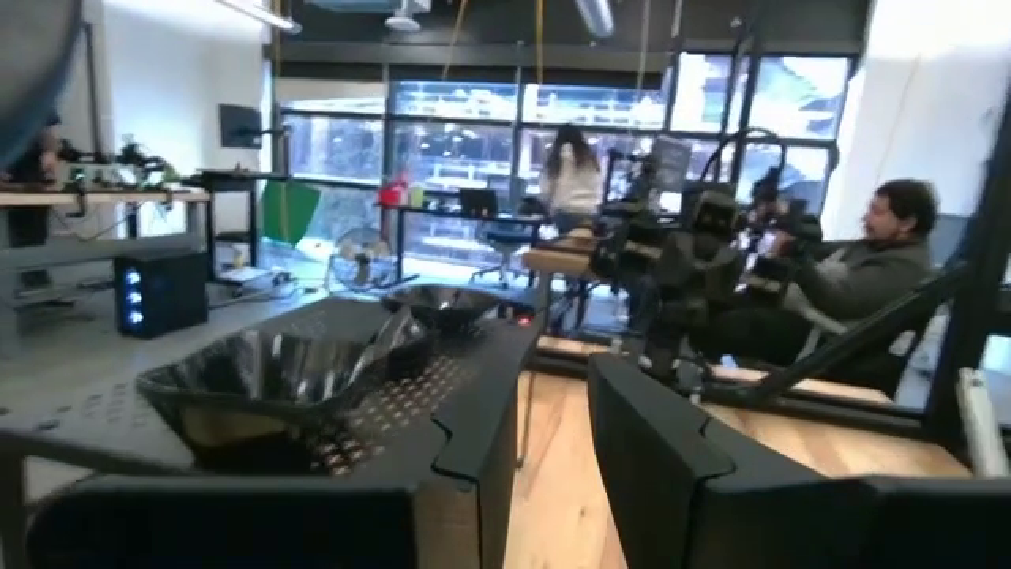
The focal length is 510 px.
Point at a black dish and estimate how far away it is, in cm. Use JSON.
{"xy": [447, 307], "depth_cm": 44.6}
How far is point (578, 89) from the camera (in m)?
4.446
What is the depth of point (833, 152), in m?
3.828
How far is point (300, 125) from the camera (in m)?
4.966
